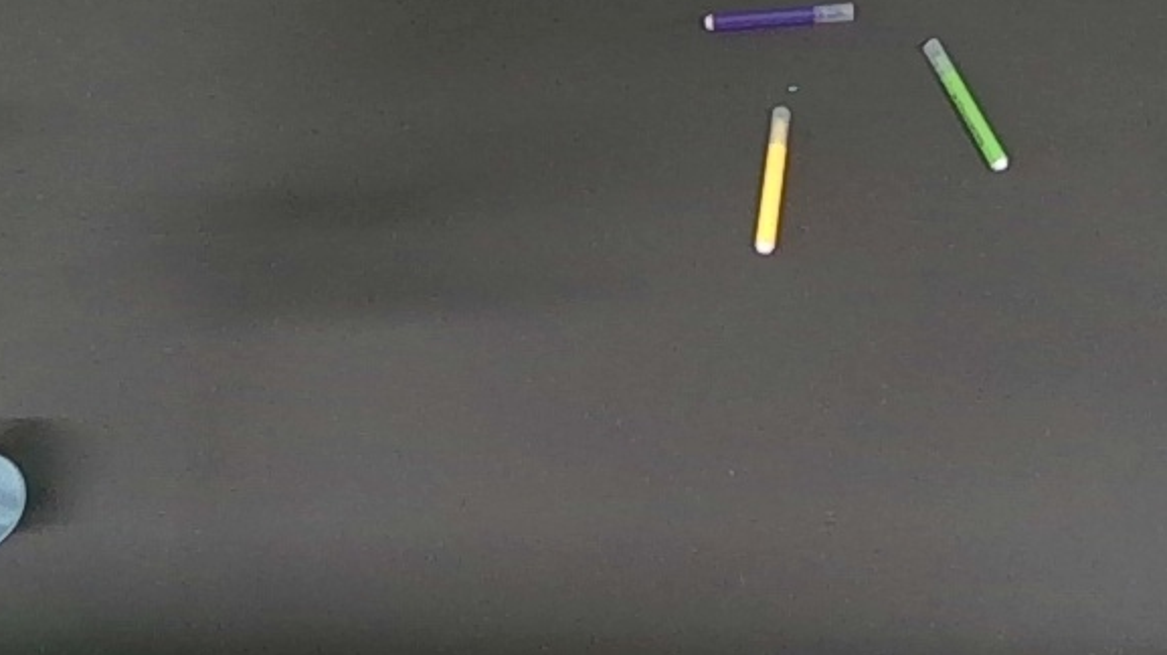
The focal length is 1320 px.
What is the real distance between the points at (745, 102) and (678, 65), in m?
0.069
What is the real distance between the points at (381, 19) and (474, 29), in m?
0.086
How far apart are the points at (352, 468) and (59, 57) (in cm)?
48.2
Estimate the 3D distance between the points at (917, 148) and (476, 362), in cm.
41.4
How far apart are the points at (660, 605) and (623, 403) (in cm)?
16.1
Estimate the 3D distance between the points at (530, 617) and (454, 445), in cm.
14.9
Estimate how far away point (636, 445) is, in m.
1.053
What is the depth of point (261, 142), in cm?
115.9
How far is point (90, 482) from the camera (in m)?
1.052
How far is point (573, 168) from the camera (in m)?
1.139
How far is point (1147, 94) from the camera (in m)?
1.135
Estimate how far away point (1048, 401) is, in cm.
104.9
